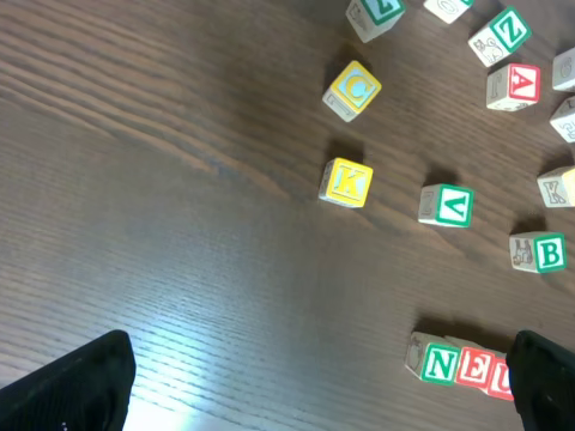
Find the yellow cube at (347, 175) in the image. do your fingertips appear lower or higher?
In the image, the fingertips appear lower than the yellow cube at (347, 175).
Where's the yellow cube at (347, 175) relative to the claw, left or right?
Confirmed: right.
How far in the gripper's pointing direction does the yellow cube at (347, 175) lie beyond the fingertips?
That'd be 20.2 cm.
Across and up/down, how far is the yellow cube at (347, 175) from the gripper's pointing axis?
Move 2.2 cm right and 2.8 cm down.
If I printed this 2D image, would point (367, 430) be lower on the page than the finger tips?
Yes.
